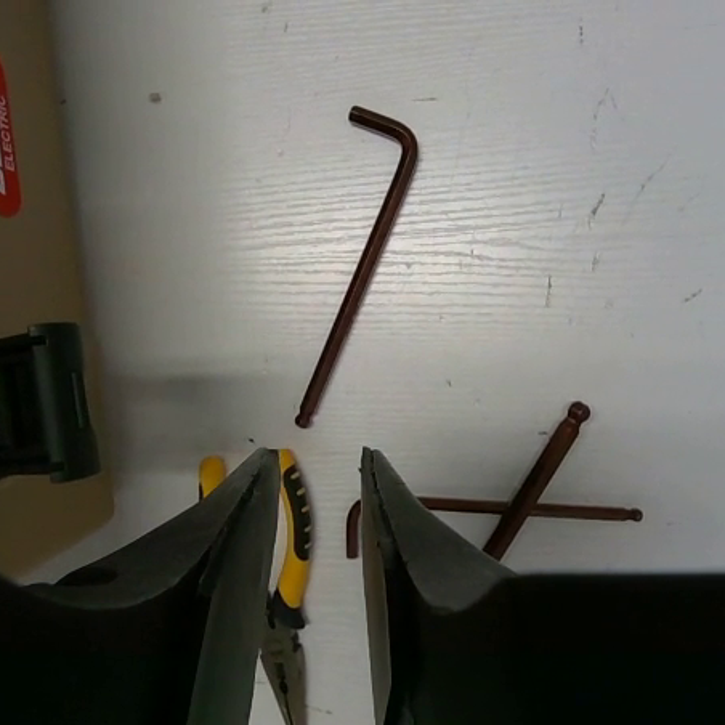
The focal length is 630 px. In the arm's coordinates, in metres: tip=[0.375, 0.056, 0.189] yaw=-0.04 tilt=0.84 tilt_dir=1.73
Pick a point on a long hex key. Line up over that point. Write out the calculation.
Long hex key: pixel (364, 119)
Where the gripper would land: (405, 406)
Offset right in the picture ~ -0.022 m
Offset up in the picture ~ 0.141 m
Picture right, in the arm's axes = (cos(yaw), sin(yaw)) = (cos(-0.04), sin(-0.04)) = (0.999, -0.040)
Picture up, in the arm's axes = (-sin(yaw), cos(yaw)) = (0.040, 0.999)
Move = offset right * picture right + offset up * picture up = -0.022 * (0.999, -0.040) + 0.141 * (0.040, 0.999) = (-0.016, 0.142) m
New position = tip + move = (0.375, 0.056) + (-0.016, 0.142) = (0.359, 0.198) m
Length of the move = sqrt((-0.016)**2 + 0.142**2) = 0.143 m
Lined up to begin with (within 0.02 m)? 0.143 >= 0.02, so no
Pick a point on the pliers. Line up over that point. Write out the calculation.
Pliers: pixel (283, 653)
Where the gripper would land: (405, 406)
Offset right in the picture ~ -0.063 m
Offset up in the picture ~ -0.135 m
Picture right, in the arm's axes = (cos(yaw), sin(yaw)) = (cos(-0.04), sin(-0.04)) = (0.999, -0.040)
Picture up, in the arm's axes = (-sin(yaw), cos(yaw)) = (0.040, 0.999)
Move = offset right * picture right + offset up * picture up = -0.063 * (0.999, -0.040) + (-0.135) * (0.040, 0.999) = (-0.068, -0.132) m
New position = tip + move = (0.375, 0.056) + (-0.068, -0.132) = (0.307, -0.076) m
Length of the move = sqrt((-0.068)**2 + (-0.132)**2) = 0.148 m
Lined up to begin with (within 0.02 m)? 0.148 >= 0.02, so no
